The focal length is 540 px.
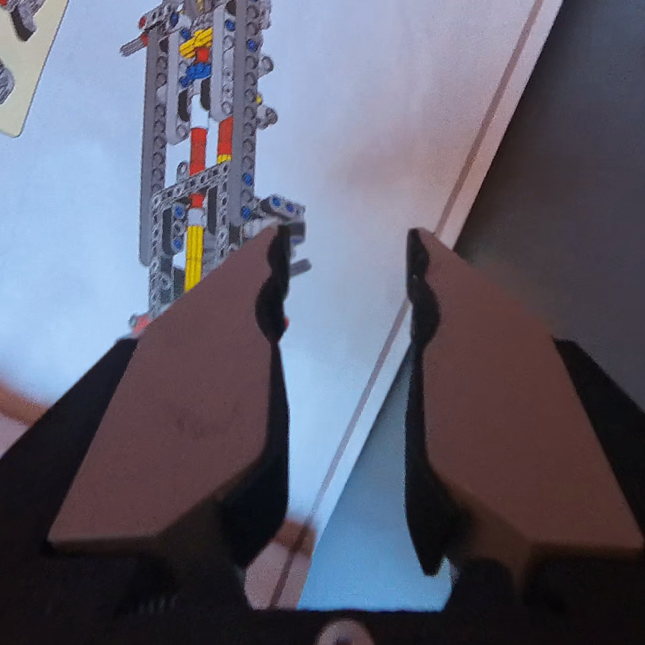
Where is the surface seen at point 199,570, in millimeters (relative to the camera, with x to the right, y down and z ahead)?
(-14, 30, 68)

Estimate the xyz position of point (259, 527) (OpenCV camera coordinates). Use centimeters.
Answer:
(-0.8, 2.8, 7.7)

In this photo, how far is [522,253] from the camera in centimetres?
16.7

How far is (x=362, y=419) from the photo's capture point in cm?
18.3

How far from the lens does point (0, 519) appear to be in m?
0.07

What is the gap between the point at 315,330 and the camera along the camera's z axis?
0.590ft

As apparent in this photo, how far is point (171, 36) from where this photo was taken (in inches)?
6.66

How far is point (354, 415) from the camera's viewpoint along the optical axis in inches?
7.23

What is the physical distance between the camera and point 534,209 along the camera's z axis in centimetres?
16.4

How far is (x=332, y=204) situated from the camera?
0.17m

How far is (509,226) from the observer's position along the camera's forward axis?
0.17 m
